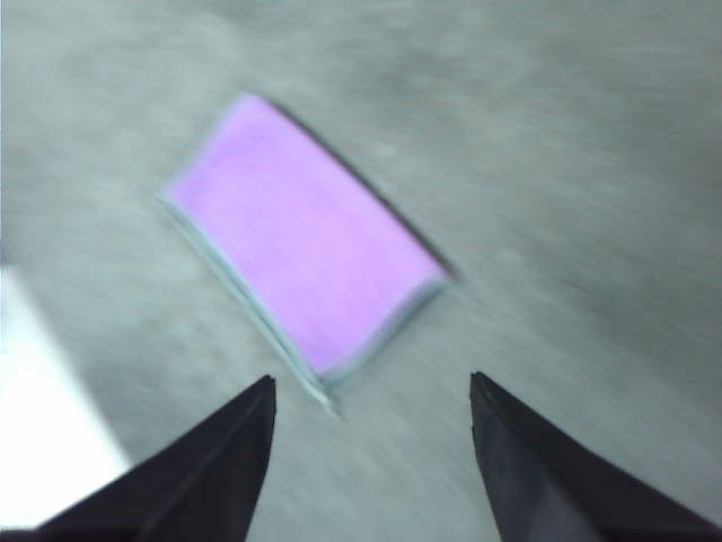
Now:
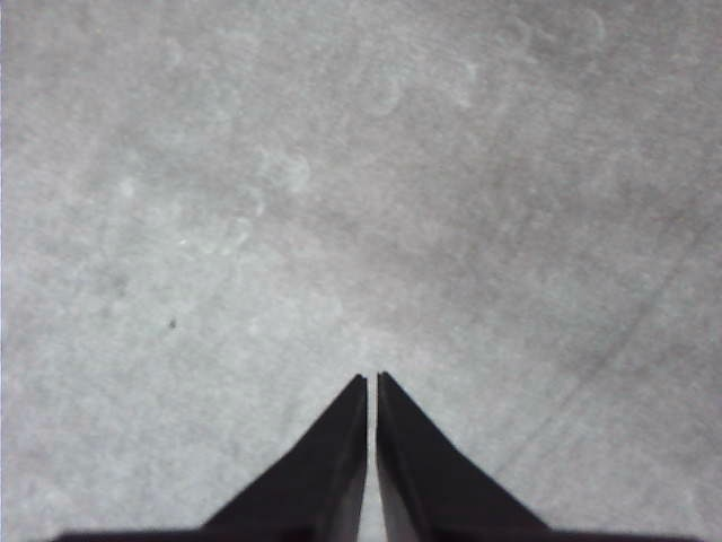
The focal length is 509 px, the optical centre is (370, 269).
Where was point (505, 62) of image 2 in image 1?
out of view
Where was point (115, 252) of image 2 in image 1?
[486, 287]
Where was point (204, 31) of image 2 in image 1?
[578, 178]
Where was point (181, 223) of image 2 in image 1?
[533, 281]
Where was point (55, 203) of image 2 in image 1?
[456, 251]
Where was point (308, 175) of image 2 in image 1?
[628, 273]
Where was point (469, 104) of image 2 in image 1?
out of view
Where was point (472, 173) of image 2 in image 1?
out of view
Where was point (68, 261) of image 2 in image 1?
[454, 285]
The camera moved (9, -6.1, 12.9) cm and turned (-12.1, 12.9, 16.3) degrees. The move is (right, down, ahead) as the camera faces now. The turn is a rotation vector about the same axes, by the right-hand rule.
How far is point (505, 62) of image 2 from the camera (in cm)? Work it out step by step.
Same point in image 1: out of view, so can't triangulate
Depth ≈ 17.6 cm
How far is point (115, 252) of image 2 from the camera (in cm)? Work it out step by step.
Same point in image 1: (486, 287)
Lens distortion: small
Without the rotation = (486, 287) rotated by (12.1, -12.9, -16.3) degrees = (357, 163)
Disparity in x = 357 − 115 = 242 px
Pixels from centre = 357 − 370 = -13 px
Depth = (focal length × move right − pixels from centre × move ahead) ÷ disparity = (509 × 9 − (-13) × 12.9) ÷ 242 = (4581 − (-167.7)) ÷ 242 = 4748.7 ÷ 242 = 19.6 cm
